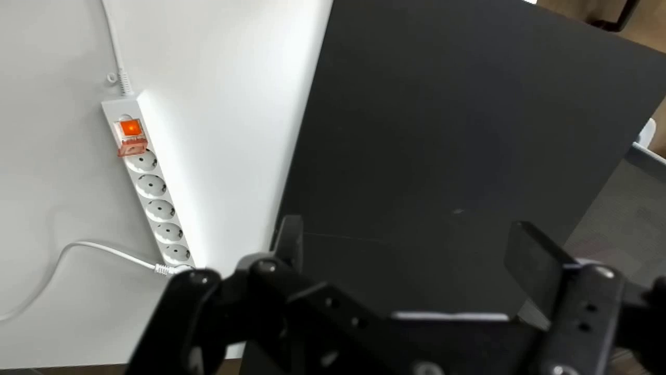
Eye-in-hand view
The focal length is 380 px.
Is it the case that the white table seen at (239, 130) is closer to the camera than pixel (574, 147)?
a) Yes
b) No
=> a
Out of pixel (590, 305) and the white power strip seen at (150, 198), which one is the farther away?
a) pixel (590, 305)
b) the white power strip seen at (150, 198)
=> b
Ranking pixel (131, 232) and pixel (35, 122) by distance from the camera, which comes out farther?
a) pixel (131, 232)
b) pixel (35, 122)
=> a
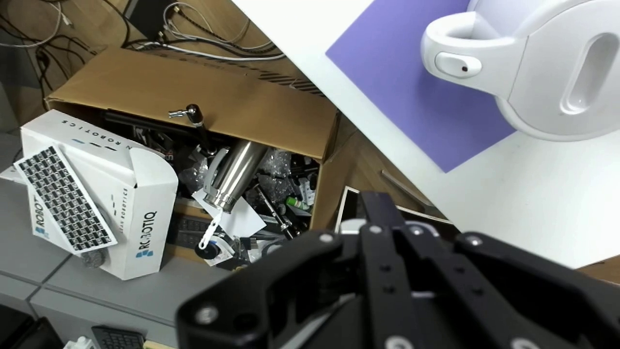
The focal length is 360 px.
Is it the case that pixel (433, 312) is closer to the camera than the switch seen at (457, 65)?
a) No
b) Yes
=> b
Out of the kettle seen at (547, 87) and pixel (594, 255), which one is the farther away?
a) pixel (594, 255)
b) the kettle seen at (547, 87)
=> a
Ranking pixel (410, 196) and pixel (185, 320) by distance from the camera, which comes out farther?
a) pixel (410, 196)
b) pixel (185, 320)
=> a
